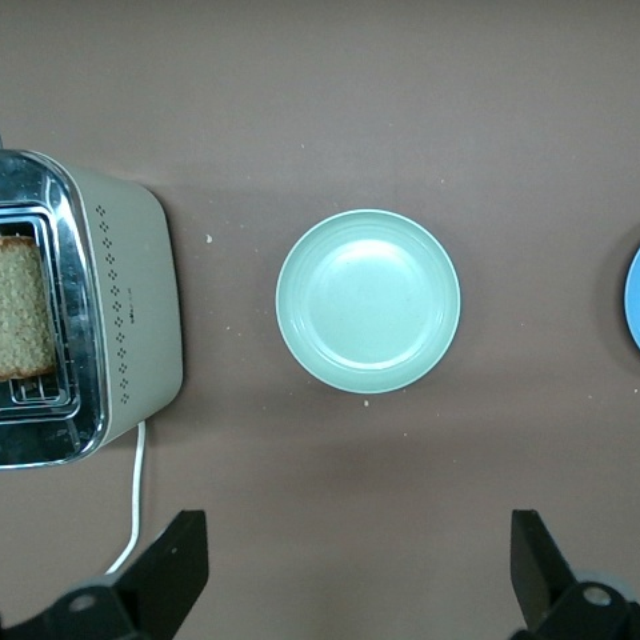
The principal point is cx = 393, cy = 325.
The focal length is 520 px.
Operator: Position of the slice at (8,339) w.r.t. the fingertips, camera axes x right, y down, z forward, in cm.
Robot: (-27.4, -5.2, 21.3)
Operator: Give the coordinates of the toaster relative to where the fingertips meet when the gripper is closed, in cm, camera axes x right, y down, z forward.
Robot: (-22.7, -14.1, 24.7)
